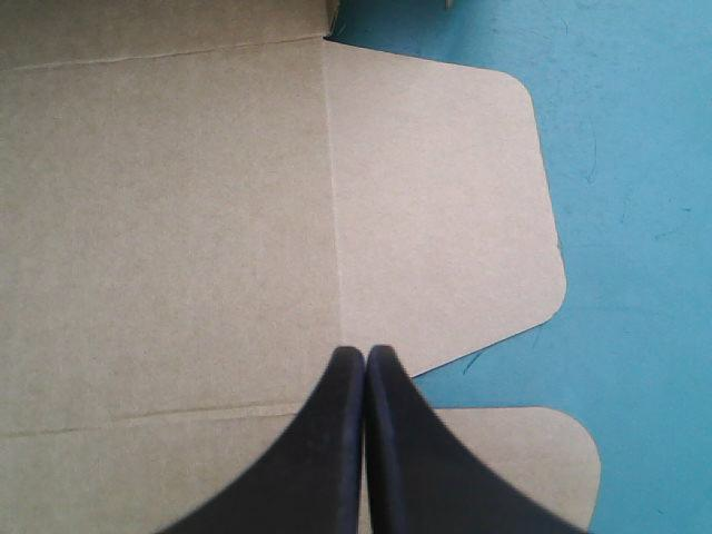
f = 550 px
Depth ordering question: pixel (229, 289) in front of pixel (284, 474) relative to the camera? No.
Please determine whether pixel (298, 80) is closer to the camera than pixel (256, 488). No.
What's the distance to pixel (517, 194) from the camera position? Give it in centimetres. 25.2 cm.
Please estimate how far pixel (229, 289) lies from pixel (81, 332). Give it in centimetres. 6.5 cm.
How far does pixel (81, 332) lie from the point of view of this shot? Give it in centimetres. 23.9 cm.
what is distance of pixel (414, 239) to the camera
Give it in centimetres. 24.8 cm.
